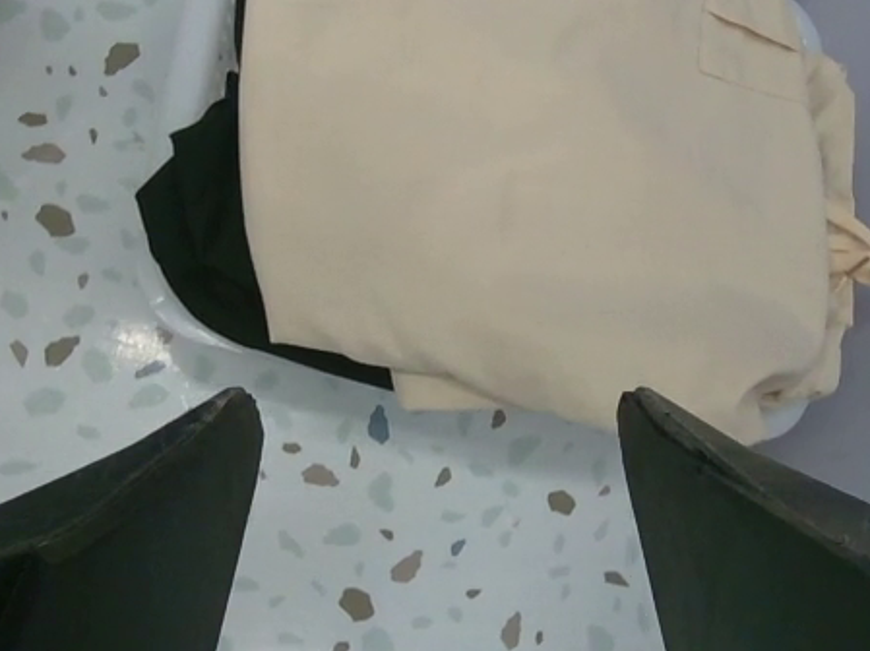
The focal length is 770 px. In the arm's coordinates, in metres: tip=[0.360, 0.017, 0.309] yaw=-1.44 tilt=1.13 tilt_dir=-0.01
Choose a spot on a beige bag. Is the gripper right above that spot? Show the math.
Beige bag: pixel (537, 173)
Where the gripper would land: (294, 458)
Offset right in the picture ≈ 0.079 m
Offset up in the picture ≈ 0.110 m
Picture right, in the arm's axes = (cos(yaw), sin(yaw)) = (cos(-1.44), sin(-1.44)) = (0.130, -0.991)
Picture up, in the arm's axes = (-sin(yaw), cos(yaw)) = (0.991, 0.130)
Move = offset right × picture right + offset up × picture up = 0.079 × (0.130, -0.991) + 0.110 × (0.991, 0.130) = (0.119, -0.064) m
Target = tip + move = (0.360, 0.017) + (0.119, -0.064) = (0.479, -0.047) m
Length of the move = √(0.119² + (-0.064)²) = 0.135 m
Lined up (within 0.02 m)? 0.135 ≥ 0.02, so no
